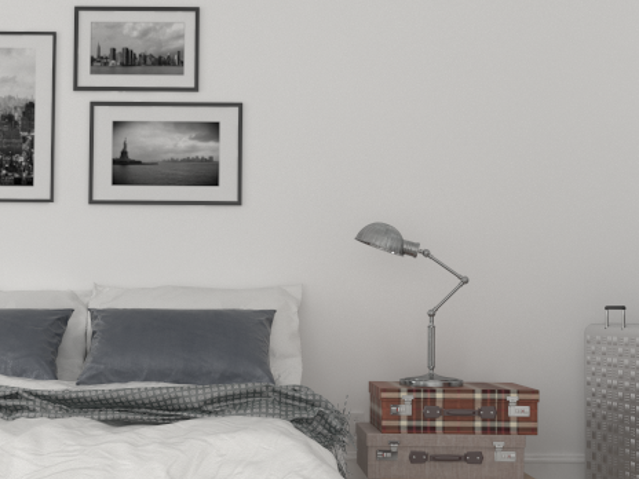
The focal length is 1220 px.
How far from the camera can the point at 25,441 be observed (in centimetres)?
341

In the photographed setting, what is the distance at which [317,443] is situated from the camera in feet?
11.8

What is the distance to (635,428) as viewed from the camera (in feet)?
16.6

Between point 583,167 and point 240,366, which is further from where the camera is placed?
point 583,167

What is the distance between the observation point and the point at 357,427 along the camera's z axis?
5.42m

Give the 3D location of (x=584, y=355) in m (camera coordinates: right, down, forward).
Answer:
(1.17, 0.52, 5.52)

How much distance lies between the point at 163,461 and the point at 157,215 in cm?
251

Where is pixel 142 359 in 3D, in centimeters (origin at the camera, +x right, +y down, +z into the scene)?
(-73, 50, 498)

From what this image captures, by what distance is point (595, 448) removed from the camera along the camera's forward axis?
17.7 ft

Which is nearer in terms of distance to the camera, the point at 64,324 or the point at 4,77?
the point at 64,324

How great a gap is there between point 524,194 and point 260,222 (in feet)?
4.07

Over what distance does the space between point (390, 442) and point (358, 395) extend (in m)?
0.74

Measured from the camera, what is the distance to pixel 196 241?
572 centimetres

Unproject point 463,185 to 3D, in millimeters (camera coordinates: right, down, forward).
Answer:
(672, -255, 5808)

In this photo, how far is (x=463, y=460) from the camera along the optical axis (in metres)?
5.00

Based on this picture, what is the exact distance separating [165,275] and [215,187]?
0.48 metres

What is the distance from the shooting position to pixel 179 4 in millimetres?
5778

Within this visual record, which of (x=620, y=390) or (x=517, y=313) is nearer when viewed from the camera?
(x=620, y=390)

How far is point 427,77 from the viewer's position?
5826 mm

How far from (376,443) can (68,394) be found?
1.60 meters

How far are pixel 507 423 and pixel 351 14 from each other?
2.07m
